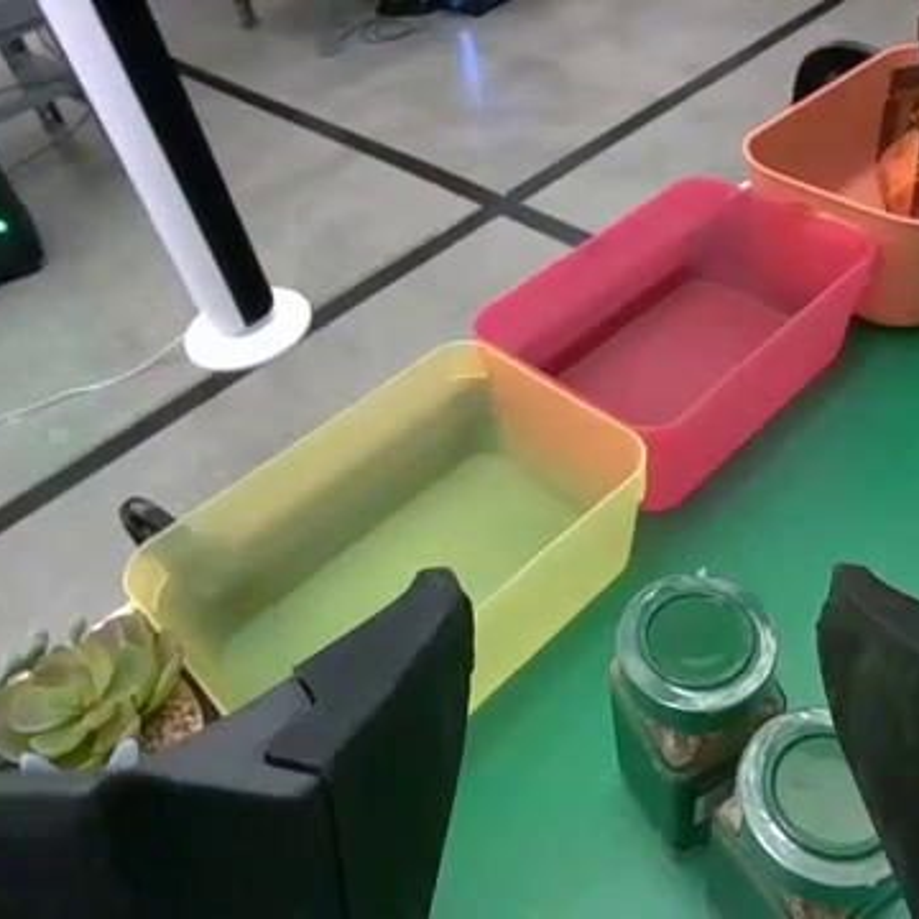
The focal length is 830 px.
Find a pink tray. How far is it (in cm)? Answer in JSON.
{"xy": [680, 320], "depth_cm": 49.9}
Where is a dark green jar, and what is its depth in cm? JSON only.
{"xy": [698, 693], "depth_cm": 22.4}
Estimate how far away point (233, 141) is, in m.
2.742
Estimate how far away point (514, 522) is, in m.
0.405
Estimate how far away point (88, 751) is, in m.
0.257
